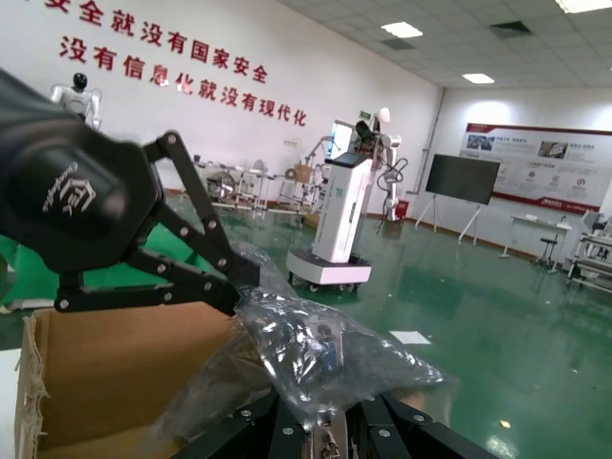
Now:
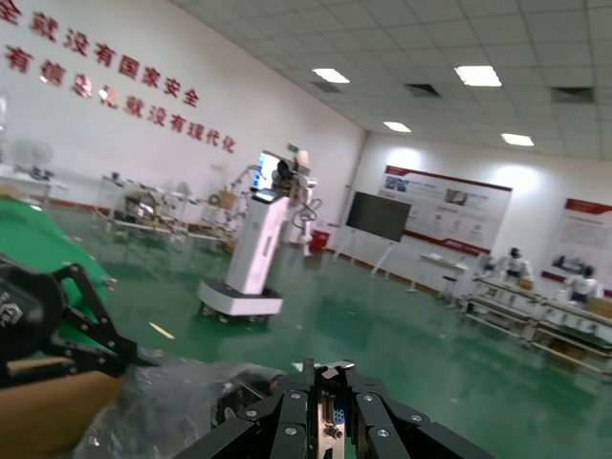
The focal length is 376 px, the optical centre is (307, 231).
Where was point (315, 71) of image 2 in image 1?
[384, 27]
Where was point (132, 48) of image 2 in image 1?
[201, 32]
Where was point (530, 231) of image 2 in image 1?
out of view
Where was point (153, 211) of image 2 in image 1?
[233, 190]
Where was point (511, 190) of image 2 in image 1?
out of view
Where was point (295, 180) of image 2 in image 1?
[378, 140]
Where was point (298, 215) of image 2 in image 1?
[383, 178]
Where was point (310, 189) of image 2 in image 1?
[394, 149]
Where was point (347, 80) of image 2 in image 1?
[421, 32]
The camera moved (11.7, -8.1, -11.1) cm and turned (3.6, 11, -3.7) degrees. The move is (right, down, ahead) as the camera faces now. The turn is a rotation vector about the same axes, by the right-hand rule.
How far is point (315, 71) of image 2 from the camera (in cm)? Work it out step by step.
Match in image 1: (384, 27)
Lens distortion: small
Without the rotation = (384, 27) rotated by (-3.6, -11, 3.7) degrees = (321, 64)
Disparity in y = 64 − 71 = -7 px, too small to triangulate
Depth ≈ 666.0 cm
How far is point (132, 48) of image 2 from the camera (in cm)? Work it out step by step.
Match in image 1: (201, 32)
Lens distortion: small
Without the rotation = (201, 32) rotated by (-3.6, -11, 3.7) degrees = (136, 39)
Disparity in y = 39 − 48 = -9 px, too small to triangulate
Depth ≈ 546.5 cm
